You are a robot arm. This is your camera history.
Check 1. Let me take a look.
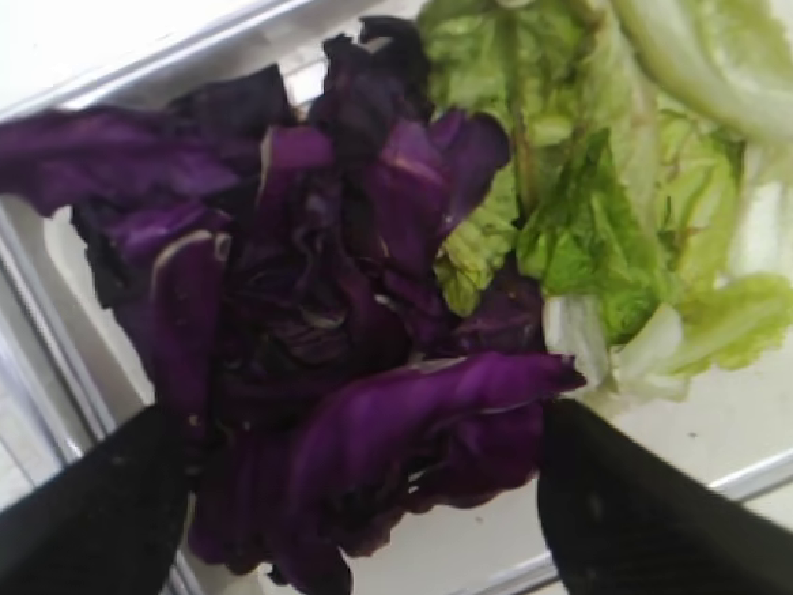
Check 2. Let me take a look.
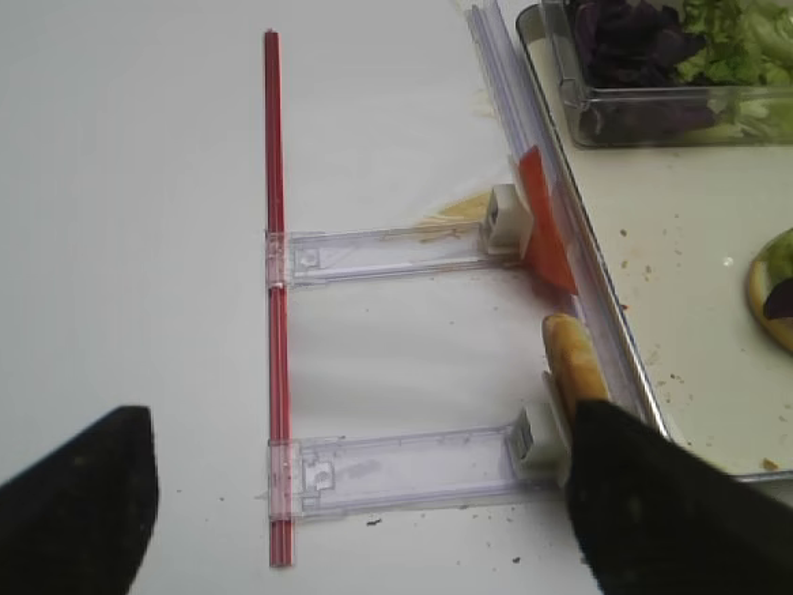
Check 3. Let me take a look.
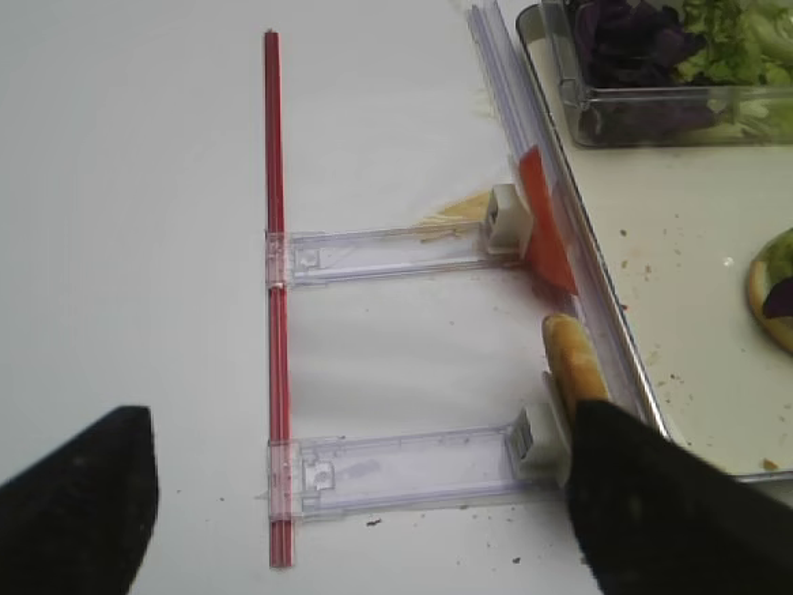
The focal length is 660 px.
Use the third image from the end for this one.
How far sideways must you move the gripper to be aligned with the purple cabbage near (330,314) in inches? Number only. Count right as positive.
-0.3
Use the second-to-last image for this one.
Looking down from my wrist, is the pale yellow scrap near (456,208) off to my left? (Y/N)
N
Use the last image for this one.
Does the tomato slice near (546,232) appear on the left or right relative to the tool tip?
right
